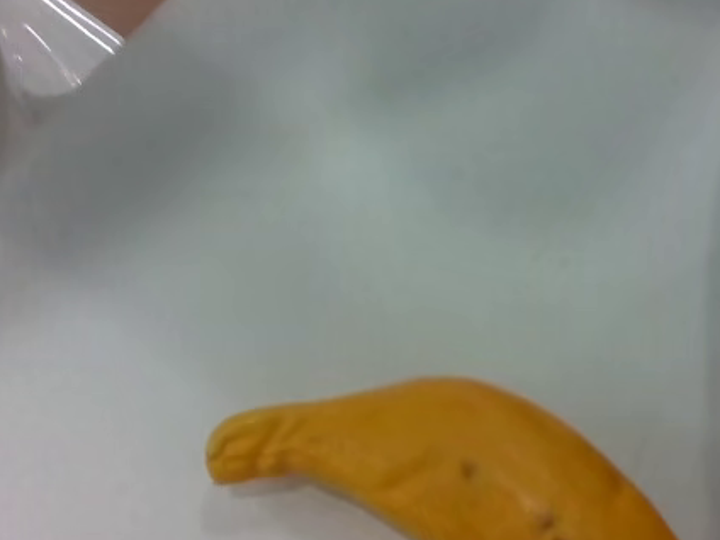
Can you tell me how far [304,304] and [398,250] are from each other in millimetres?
24

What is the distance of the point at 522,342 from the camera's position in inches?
8.52

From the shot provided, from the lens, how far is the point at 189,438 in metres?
0.206

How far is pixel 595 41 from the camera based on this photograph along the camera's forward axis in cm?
24.3

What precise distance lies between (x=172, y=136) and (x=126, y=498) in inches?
3.09

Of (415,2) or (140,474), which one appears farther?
(415,2)

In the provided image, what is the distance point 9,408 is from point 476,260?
9.9 cm

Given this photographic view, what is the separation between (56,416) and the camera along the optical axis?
206 mm

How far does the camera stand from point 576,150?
0.233 meters

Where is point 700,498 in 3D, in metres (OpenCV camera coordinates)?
(0.070, 0.047, 0.206)

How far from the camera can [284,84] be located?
235mm

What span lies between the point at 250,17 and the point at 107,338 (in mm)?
81

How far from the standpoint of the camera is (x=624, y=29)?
245 mm

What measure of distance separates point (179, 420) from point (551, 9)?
0.129 m

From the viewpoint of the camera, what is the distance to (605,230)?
226 mm

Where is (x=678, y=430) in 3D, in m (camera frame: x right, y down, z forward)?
(0.067, 0.034, 0.211)

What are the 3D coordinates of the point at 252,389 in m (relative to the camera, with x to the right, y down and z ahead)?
(-0.022, 0.024, 0.210)

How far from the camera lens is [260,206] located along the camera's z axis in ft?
0.738
